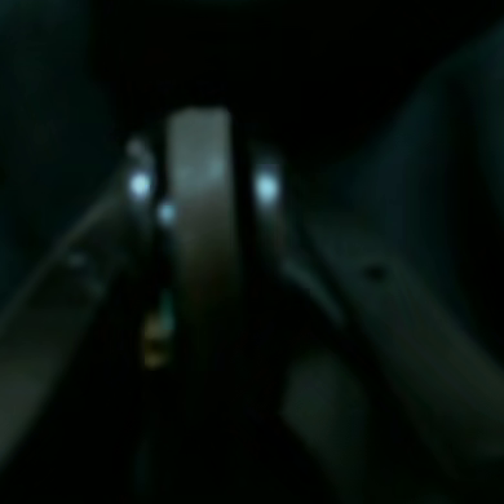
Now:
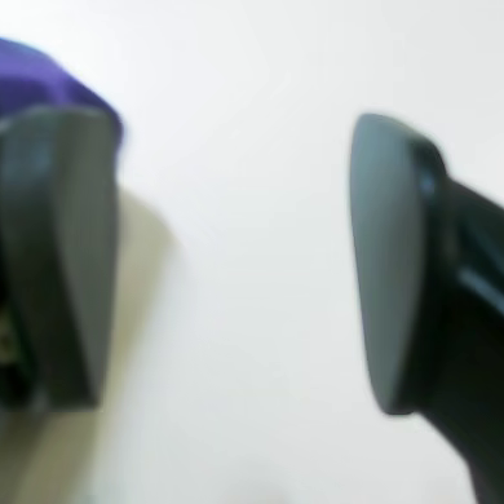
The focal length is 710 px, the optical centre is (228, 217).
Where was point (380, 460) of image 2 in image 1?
out of view
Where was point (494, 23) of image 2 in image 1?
out of view
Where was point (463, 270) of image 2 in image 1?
on the gripper
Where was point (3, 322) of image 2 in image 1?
on the gripper
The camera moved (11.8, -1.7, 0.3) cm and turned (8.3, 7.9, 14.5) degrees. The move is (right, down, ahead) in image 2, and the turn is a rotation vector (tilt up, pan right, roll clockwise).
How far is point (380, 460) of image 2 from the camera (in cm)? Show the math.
Match in image 1: out of view, so can't triangulate
Depth: about 19.2 cm
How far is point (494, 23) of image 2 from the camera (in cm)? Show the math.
Match in image 1: out of view, so can't triangulate
Depth: about 23.6 cm
